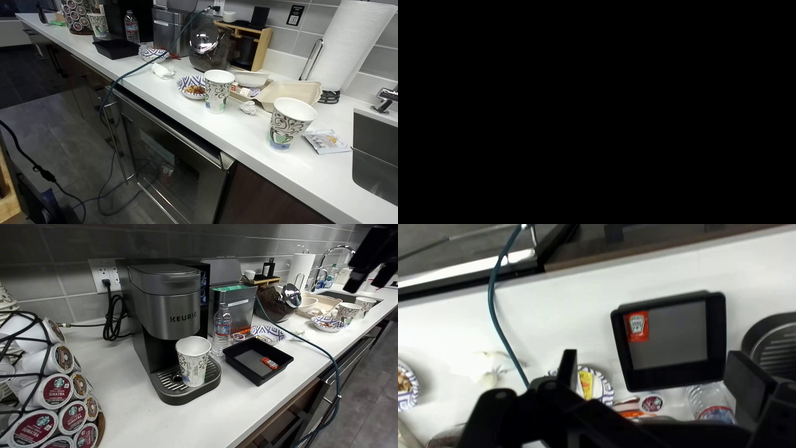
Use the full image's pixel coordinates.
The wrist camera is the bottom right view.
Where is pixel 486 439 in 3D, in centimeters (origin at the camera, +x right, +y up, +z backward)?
(-3.4, -3.2, -8.6)

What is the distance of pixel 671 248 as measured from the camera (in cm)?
46.3

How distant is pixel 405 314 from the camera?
49.5 cm

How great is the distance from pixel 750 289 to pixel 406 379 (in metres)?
0.65

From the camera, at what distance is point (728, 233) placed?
0.45m

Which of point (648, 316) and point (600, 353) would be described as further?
point (600, 353)

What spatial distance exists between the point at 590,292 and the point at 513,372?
23.4cm

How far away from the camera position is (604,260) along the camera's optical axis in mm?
479

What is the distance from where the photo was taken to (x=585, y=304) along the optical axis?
0.47 m

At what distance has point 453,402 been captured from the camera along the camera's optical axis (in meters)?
0.61

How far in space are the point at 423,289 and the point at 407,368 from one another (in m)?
0.16

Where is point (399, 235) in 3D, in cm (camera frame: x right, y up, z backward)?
(-110.9, 56.0, -154.7)

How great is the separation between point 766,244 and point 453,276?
20.90 inches

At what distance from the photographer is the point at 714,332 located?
46.5 centimetres

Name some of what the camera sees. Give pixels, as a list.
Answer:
- teal cable [491, 295]

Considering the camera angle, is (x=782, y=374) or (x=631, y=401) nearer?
(x=782, y=374)

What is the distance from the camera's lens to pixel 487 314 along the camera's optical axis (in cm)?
48.5

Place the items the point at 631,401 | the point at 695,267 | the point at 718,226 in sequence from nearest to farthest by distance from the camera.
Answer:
1. the point at 695,267
2. the point at 718,226
3. the point at 631,401
